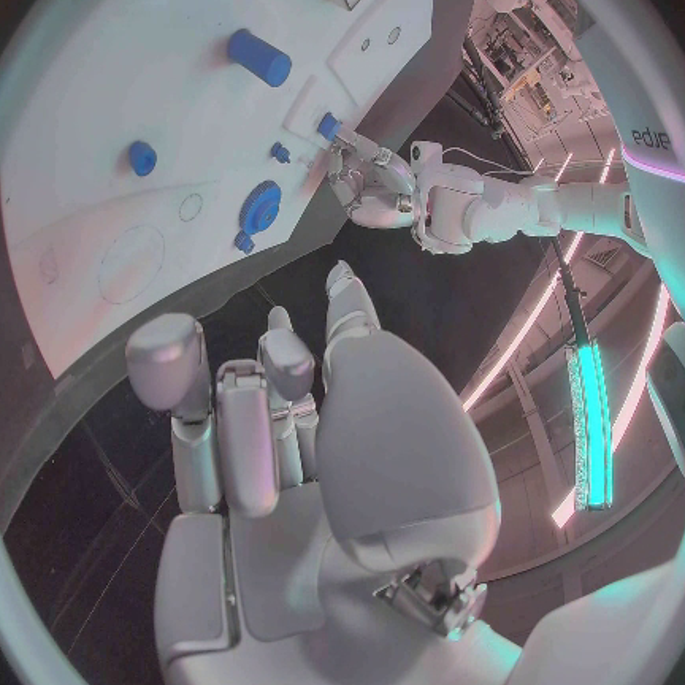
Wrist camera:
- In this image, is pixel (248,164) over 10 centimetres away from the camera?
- yes
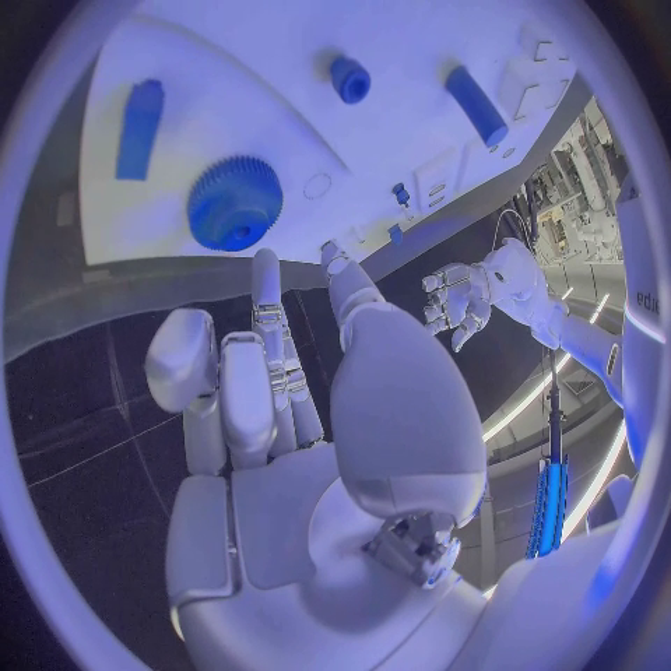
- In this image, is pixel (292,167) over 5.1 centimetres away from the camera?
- yes
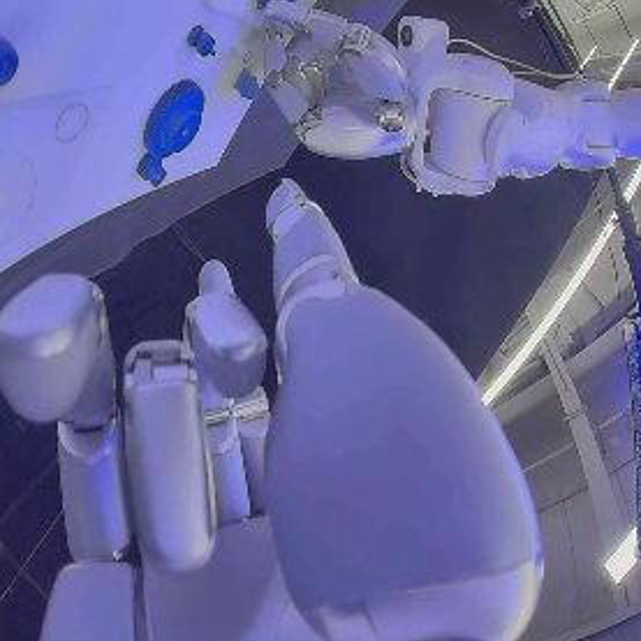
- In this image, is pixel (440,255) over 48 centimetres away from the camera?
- yes
